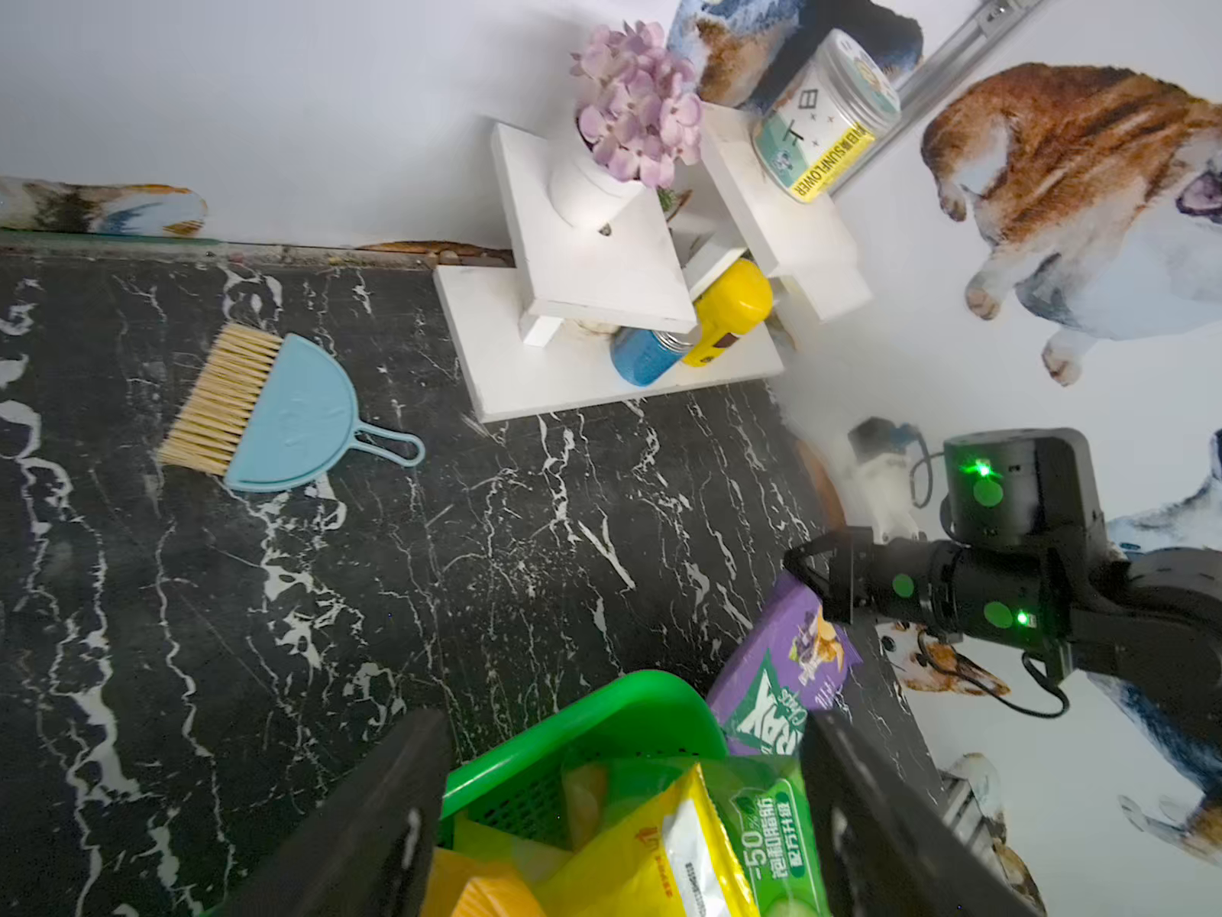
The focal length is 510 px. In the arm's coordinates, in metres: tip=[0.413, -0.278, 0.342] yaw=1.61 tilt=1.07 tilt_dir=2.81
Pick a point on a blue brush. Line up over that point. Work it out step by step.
Blue brush: pixel (266, 428)
Spot straight below the gripper: (357, 737)
Error right in the image ≈ -0.102 m
Error up in the image ≈ 0.185 m
Image right, in the arm's axes = (cos(yaw), sin(yaw)) = (cos(1.61), sin(1.61)) = (-0.039, 0.999)
Image up, in the arm's axes = (-sin(yaw), cos(yaw)) = (-0.999, -0.039)
Move = error right × image right + error up × image up = -0.102 × (-0.039, 0.999) + 0.185 × (-0.999, -0.039) = (-0.181, -0.109) m
New position = tip + move = (0.413, -0.278) + (-0.181, -0.109) = (0.232, -0.387) m
Length of the move = √((-0.181)² + (-0.109)²) = 0.211 m
Lined up already (within 0.02 m)? 0.211 ≥ 0.02, so no
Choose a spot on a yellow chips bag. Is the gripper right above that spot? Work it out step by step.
Yellow chips bag: pixel (663, 867)
Spot straight below the gripper: (357, 737)
Error right in the image ≈ 0.117 m
Error up in the image ≈ -0.052 m
Image right, in the arm's axes = (cos(yaw), sin(yaw)) = (cos(1.61), sin(1.61)) = (-0.039, 0.999)
Image up, in the arm's axes = (-sin(yaw), cos(yaw)) = (-0.999, -0.039)
Move = error right × image right + error up × image up = 0.117 × (-0.039, 0.999) + (-0.052) × (-0.999, -0.039) = (0.047, 0.119) m
New position = tip + move = (0.413, -0.278) + (0.047, 0.119) = (0.460, -0.159) m
Length of the move = √(0.047² + 0.119²) = 0.128 m
Lined up (within 0.02 m)? 0.128 ≥ 0.02, so no
